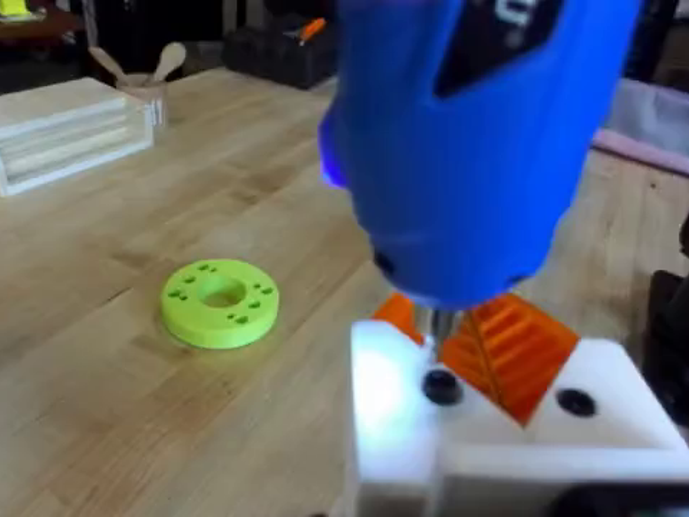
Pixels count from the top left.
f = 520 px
Q: how about the point at (x=335, y=326), is it farther than 0.83 m from the camera
Return a boolean.
A: False
Q: how about the point at (x=388, y=75), is it farther than 0.19 m from the camera
Return a boolean.
A: False
Q: how about the point at (x=472, y=144), is it farther than 0.06 m from the camera
Return a boolean.
A: True
Q: how about the point at (x=282, y=319), is it farther than 0.3 m from the camera
Return a boolean.
A: True
Q: how about the point at (x=332, y=78), is it farther than 2 m from the camera
Return a boolean.
A: False
Q: how about the point at (x=652, y=170), is it farther than 1.3 m from the camera
Return a boolean.
A: False
